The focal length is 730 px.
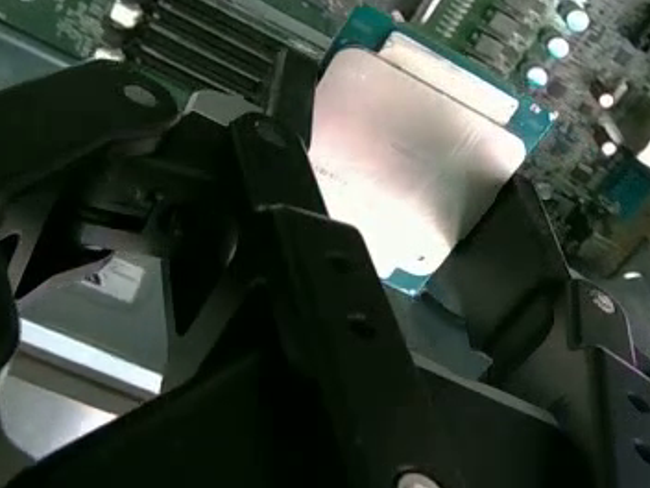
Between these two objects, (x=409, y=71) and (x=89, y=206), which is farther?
(x=409, y=71)

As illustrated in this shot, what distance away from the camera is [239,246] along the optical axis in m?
0.10

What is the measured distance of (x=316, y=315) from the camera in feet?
0.25

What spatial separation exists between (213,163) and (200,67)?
0.20 meters

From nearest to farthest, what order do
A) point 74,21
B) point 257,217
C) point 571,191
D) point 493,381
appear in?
point 257,217, point 493,381, point 74,21, point 571,191

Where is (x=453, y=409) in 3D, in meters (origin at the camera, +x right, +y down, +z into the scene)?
(0.015, 0.019, 0.085)

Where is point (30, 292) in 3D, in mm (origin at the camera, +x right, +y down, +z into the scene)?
(-39, 6, 98)

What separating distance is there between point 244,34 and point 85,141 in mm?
206

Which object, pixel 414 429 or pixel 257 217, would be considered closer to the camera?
pixel 414 429

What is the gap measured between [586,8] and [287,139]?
8.20 inches

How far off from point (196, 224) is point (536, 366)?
5.5 cm

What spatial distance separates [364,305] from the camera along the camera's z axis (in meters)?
0.08

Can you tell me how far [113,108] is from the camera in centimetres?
9.9

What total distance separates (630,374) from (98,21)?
255 millimetres

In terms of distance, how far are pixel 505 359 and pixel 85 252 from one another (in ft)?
0.23

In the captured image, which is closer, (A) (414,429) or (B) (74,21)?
(A) (414,429)

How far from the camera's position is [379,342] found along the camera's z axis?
0.08 m

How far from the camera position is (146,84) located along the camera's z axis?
109 millimetres

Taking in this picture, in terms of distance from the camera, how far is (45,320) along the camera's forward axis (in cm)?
18.4

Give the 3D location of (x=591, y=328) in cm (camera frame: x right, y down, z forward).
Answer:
(4.0, 1.3, 11.0)

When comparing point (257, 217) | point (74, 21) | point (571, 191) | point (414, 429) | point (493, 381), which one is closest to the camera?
point (414, 429)

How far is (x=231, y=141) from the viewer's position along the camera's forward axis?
10.7 cm

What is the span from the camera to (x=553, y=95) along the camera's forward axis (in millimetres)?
295
